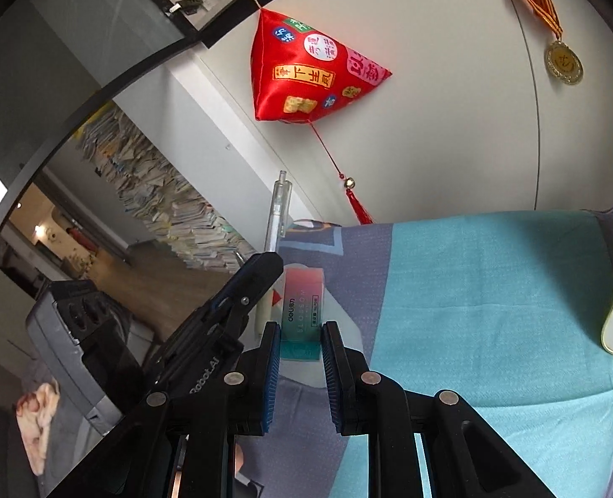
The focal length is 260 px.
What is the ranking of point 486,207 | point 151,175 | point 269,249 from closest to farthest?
point 269,249 < point 486,207 < point 151,175

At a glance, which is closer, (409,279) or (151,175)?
(409,279)

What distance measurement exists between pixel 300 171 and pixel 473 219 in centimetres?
40.5

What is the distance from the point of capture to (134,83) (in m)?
0.37

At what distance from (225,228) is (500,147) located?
36.27 inches

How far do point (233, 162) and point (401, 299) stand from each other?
439 mm

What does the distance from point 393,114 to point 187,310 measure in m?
1.41

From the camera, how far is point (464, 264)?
20.9cm

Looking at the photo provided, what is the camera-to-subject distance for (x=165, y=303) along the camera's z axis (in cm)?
155.1

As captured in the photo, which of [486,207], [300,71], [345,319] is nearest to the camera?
[345,319]

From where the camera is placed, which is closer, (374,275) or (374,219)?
(374,275)

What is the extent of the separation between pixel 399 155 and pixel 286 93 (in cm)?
26.1

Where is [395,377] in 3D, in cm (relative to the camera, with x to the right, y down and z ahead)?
(7.3, 10.3, 18.2)

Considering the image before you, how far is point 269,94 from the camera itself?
0.819 feet

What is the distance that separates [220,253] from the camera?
1.18 m

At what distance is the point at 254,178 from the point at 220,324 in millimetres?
458

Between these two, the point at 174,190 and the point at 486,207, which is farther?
the point at 174,190

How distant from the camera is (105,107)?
2.446ft

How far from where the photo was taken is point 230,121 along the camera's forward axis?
18.10 inches

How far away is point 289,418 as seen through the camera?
200 mm

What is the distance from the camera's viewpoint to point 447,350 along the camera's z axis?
0.17 meters

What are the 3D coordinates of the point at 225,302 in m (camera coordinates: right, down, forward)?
(-0.046, 0.030, 0.140)

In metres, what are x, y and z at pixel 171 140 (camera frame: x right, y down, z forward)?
(-0.309, -0.255, 0.502)
